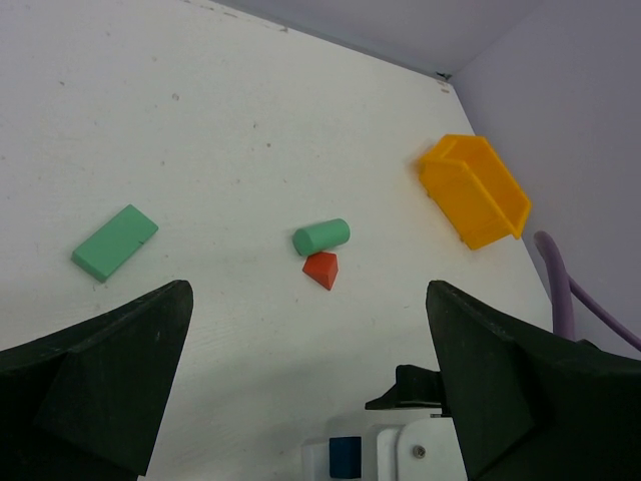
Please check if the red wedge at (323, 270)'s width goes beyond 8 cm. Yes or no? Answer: no
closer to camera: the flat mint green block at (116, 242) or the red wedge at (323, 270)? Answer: the flat mint green block
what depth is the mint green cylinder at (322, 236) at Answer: 40.6 cm
